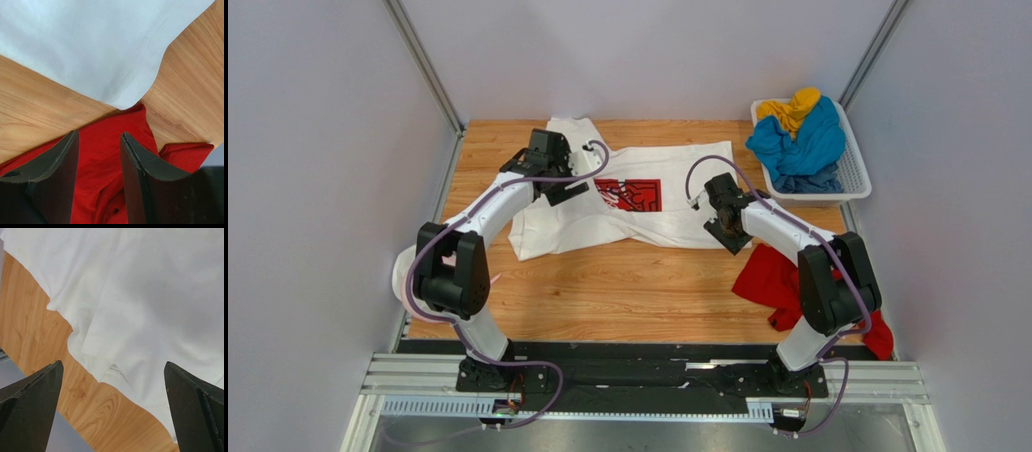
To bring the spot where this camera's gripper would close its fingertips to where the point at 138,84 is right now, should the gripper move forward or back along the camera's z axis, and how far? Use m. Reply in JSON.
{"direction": "forward", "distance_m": 0.024}

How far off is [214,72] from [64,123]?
0.174 metres

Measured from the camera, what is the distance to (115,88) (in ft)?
0.564

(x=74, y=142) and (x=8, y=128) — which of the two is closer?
(x=74, y=142)

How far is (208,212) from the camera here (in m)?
0.034

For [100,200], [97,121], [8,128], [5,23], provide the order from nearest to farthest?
[5,23] < [8,128] < [97,121] < [100,200]

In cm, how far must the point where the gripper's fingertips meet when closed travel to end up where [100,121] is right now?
5.1

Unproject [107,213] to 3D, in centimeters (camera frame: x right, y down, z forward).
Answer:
(-0.6, 12.7, 25.0)

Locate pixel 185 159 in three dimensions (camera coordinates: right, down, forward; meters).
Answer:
(0.114, 0.073, 0.318)

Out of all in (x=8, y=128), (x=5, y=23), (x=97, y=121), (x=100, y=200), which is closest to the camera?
(x=5, y=23)

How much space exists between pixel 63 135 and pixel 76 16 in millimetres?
114

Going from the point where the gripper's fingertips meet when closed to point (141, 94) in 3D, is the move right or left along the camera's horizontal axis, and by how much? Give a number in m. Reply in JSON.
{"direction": "right", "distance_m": 0.035}

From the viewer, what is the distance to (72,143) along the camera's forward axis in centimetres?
11.3

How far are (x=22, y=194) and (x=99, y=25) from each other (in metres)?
0.121

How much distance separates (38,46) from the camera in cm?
12.2

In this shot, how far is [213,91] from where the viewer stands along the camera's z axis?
0.831 ft

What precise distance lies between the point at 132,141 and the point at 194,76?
0.140 m

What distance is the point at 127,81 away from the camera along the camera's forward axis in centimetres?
17.0

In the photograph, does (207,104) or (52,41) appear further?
(207,104)

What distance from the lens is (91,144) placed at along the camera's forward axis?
0.219 metres

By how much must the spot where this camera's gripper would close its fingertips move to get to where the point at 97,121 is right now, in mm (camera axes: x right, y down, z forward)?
(-5, -7, 55)

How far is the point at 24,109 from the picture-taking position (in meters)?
0.160

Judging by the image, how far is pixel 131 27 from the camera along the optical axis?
14.8cm

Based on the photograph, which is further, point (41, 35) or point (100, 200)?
point (100, 200)

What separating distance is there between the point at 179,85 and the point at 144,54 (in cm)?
7.3

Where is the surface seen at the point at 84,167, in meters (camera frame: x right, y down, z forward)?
(-0.032, 0.065, 0.233)

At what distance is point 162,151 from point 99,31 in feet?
0.674
